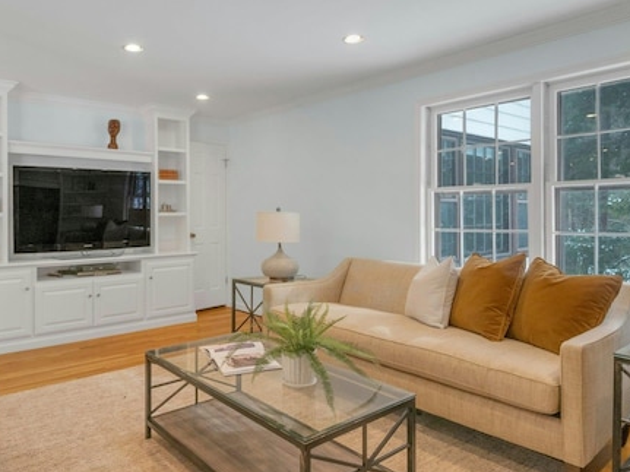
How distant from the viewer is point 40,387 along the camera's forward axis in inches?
120

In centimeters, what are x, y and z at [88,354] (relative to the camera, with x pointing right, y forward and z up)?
(-193, 383, -101)

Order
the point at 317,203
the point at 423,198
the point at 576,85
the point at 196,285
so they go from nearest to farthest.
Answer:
the point at 576,85 < the point at 423,198 < the point at 317,203 < the point at 196,285

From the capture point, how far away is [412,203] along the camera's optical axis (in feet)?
12.8

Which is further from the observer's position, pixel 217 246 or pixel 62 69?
pixel 217 246

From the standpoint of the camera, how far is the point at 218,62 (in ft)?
11.7

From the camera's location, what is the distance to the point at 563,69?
3.15 meters

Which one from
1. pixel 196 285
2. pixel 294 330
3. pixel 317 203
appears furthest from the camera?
pixel 196 285

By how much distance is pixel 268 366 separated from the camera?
2287 mm

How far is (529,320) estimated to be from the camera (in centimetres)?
261

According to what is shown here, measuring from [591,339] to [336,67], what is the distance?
8.61 ft

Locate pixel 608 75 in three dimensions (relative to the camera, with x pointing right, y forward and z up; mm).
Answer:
(1772, 3067, 983)

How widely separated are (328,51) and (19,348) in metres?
3.57

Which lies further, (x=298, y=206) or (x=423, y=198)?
(x=298, y=206)

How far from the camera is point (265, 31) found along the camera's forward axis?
2993mm

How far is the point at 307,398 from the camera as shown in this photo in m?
1.95

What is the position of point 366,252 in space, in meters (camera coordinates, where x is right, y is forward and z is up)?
(0.44, 4.24, -0.14)

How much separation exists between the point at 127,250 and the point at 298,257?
1.84 metres

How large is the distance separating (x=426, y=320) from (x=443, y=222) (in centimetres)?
118

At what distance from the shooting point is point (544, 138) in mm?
3329

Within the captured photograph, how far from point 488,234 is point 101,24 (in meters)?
3.04

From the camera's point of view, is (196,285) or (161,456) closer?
(161,456)

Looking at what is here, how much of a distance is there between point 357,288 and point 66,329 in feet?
8.87
